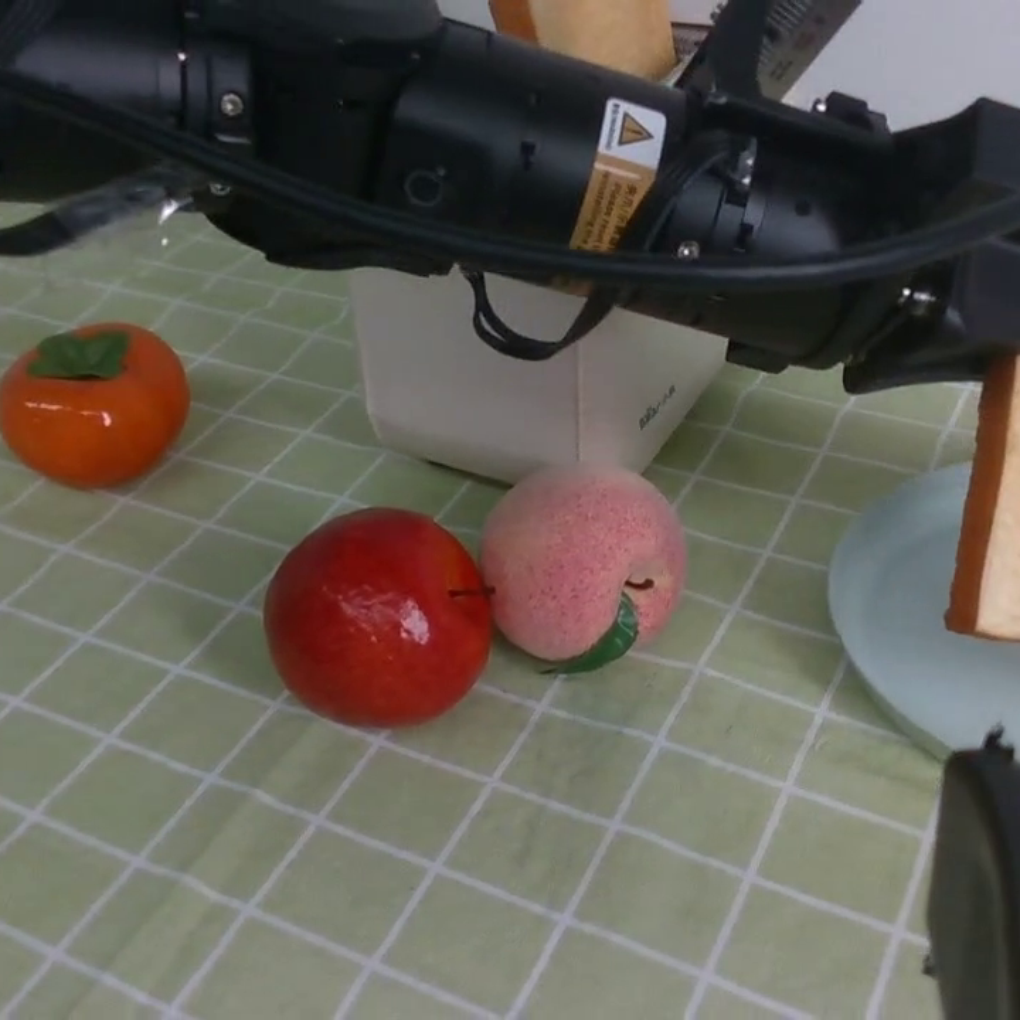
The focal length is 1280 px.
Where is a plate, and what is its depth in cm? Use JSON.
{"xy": [958, 684], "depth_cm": 47.9}
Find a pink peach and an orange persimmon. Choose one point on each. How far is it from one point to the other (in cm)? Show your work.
Pink peach: at (587, 529), depth: about 46.1 cm
Orange persimmon: at (95, 398), depth: about 58.5 cm
Offset in the image plane: about 22.6 cm
Depth offset = 58.5 - 46.1 = 12.4 cm
Total distance = sqrt(offset in the image plane^2 + depth offset^2) = sqrt(22.6^2 + 12.4^2) = 25.8 cm
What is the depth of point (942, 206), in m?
0.291
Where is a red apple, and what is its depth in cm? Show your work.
Location: (378, 628)
Edges: (271, 652), (484, 588)
Span in pixels = sqrt((484 - 271)^2 + (652 - 588)^2) = 222 px
Actual span: about 8.0 cm
Distance = focal length * actual span / span in pixels = 1280 * 8.0 / 222 = 46.1 cm
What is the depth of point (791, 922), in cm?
40.9
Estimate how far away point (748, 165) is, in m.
0.313
